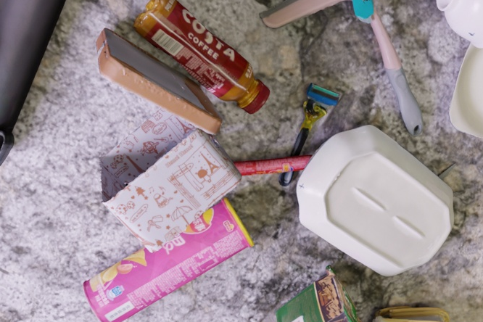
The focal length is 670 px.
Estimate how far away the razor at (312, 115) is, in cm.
86.0
